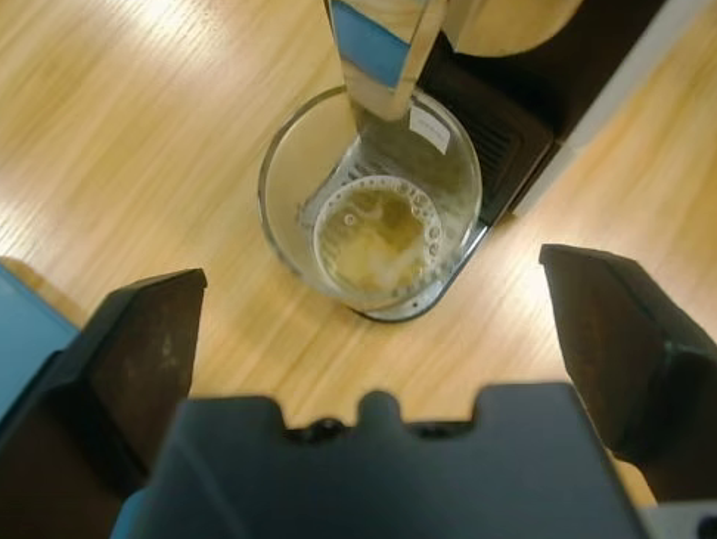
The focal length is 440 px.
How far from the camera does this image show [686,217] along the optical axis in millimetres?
235

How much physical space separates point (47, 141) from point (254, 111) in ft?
0.414

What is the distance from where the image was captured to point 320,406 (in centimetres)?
23.0

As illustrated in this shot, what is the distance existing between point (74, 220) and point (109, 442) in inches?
8.98

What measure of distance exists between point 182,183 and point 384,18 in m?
0.201

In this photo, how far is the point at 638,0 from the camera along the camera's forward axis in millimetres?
83

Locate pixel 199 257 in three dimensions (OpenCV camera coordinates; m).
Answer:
(-0.089, -0.006, 0.252)

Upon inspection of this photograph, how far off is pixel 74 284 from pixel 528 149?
0.248m

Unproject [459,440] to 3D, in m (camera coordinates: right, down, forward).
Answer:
(0.012, 0.020, 0.050)

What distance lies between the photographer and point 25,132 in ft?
0.907

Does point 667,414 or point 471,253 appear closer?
point 667,414

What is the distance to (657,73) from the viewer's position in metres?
0.253

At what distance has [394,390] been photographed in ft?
0.752

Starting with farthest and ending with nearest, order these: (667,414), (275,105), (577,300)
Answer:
1. (275,105)
2. (577,300)
3. (667,414)

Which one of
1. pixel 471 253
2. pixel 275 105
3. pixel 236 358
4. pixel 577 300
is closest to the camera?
pixel 577 300

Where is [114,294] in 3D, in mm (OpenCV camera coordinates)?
(-51, 5, 93)

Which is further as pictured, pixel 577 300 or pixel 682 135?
pixel 682 135

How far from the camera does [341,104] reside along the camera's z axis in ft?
0.491

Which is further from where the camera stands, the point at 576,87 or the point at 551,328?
the point at 551,328

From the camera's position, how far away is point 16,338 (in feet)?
0.820

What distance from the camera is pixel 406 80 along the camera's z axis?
0.337 feet

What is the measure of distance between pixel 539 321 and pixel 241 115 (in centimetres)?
20.7

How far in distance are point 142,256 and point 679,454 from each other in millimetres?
259
